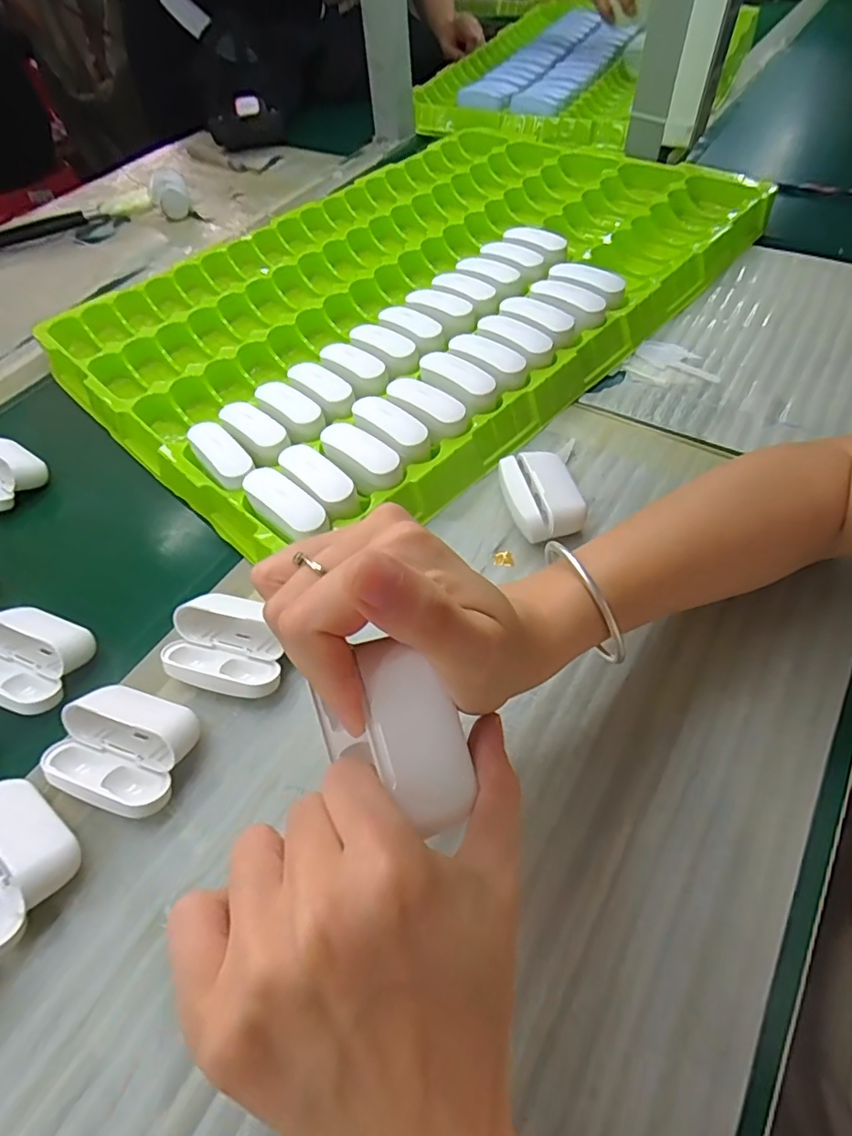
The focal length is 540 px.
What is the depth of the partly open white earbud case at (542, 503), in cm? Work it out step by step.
Edges: (526, 452), (558, 540)
True size ≈ 5.9 cm
Apparent size = √((558 - 526)² + (540 - 452)²) = 94 px
Distance = focal length · true size / apparent size = 540 · 5.9 / 94 = 33.9 cm
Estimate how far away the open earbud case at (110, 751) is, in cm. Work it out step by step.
Edges: (63, 708), (182, 760)
True size ≈ 6.4 cm
Apparent size = √((182 - 63)² + (760 - 708)²) = 130 px
Distance = focal length · true size / apparent size = 540 · 6.4 / 130 = 26.6 cm
